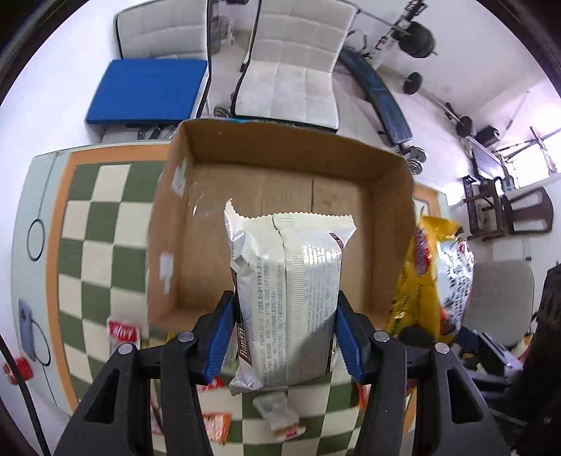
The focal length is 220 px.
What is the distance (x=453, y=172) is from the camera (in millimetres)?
1495

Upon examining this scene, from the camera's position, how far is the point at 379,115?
1195mm

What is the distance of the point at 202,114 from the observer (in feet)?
3.509

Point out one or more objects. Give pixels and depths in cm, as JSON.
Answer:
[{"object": "blue cushion", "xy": [147, 91], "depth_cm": 52.2}]

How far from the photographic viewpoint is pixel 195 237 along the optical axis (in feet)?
1.016

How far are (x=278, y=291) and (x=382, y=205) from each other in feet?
1.032

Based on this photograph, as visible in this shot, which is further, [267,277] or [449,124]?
[449,124]

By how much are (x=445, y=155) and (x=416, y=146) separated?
0.472m

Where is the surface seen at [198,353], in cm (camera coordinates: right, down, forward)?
(-3.1, 4.3, 6.9)

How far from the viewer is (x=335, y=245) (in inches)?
3.89

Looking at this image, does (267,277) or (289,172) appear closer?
(267,277)

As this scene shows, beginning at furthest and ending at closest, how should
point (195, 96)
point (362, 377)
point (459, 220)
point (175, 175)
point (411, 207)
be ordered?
1. point (459, 220)
2. point (195, 96)
3. point (411, 207)
4. point (175, 175)
5. point (362, 377)

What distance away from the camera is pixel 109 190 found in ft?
0.952

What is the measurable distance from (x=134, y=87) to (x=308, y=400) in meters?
1.041

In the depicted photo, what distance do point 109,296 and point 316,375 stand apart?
35.1 centimetres

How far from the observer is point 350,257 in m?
0.355

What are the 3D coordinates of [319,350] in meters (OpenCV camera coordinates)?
(0.020, 0.059, 0.102)

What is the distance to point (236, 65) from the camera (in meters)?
1.211
